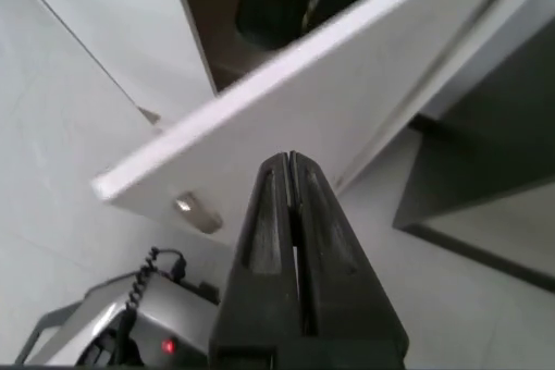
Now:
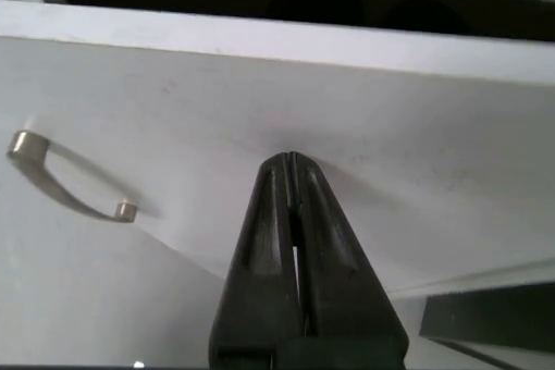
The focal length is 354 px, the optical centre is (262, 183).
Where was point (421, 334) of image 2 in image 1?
[394, 225]
